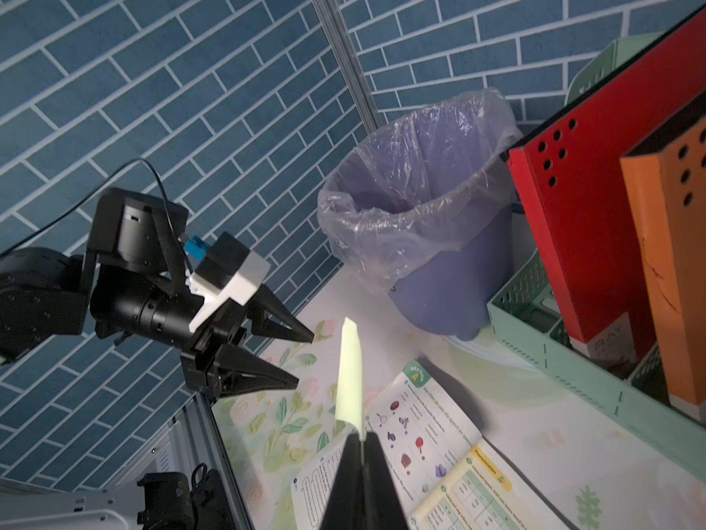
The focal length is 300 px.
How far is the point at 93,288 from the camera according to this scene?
241 millimetres

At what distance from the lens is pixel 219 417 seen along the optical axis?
0.610 m

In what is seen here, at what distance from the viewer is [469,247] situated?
34.1 cm

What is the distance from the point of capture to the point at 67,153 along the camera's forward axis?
1.539ft

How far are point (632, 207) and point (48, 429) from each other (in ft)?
2.911

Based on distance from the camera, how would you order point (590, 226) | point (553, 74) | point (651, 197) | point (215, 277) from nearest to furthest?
1. point (651, 197)
2. point (215, 277)
3. point (590, 226)
4. point (553, 74)

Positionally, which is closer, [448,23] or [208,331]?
[208,331]

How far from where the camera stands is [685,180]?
0.590 feet

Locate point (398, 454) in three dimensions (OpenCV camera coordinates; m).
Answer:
(0.064, 0.249, 0.415)

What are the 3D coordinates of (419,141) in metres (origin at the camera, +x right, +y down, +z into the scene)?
(0.109, -0.188, 0.490)

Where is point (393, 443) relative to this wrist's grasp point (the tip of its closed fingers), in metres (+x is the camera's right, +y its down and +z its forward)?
(0.059, 0.189, 0.333)

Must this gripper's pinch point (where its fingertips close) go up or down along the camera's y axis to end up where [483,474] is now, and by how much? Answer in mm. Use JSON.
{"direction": "down", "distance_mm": 187}

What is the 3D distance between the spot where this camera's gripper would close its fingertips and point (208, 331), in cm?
20.5

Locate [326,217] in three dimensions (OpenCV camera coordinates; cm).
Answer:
(-3.3, -5.5, 37.2)

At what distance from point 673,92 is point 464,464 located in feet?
1.363

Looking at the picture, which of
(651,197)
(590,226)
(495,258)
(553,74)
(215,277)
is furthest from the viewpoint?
(553,74)

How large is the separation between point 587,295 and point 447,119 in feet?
0.962

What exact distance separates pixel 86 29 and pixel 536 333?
29.11 inches

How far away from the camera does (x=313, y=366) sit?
1.911 ft

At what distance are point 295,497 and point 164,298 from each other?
0.356 m

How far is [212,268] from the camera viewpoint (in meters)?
0.242

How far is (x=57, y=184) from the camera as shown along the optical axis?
1.546 ft

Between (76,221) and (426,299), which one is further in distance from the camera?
(76,221)

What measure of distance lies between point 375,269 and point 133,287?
24.1 cm

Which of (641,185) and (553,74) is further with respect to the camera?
(553,74)

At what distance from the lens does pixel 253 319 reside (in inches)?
11.32

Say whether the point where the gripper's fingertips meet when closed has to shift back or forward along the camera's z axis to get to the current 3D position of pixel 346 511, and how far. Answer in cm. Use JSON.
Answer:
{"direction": "back", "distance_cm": 3.2}
